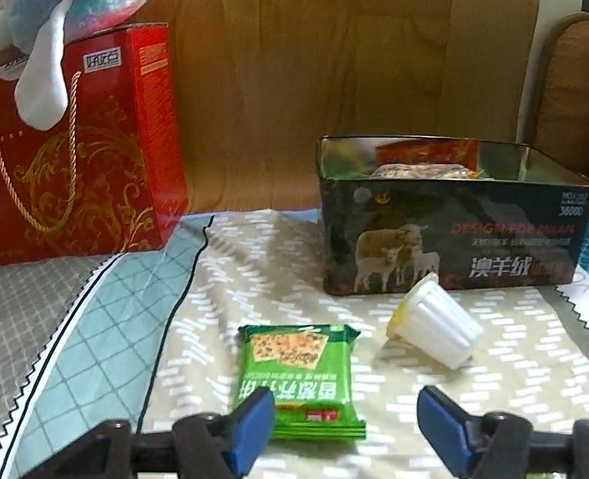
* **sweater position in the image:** No sweater in view.
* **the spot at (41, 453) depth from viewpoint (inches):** 7.1
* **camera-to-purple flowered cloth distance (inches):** Purple flowered cloth not found.
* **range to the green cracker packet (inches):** 7.9
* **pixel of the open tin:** (449, 226)
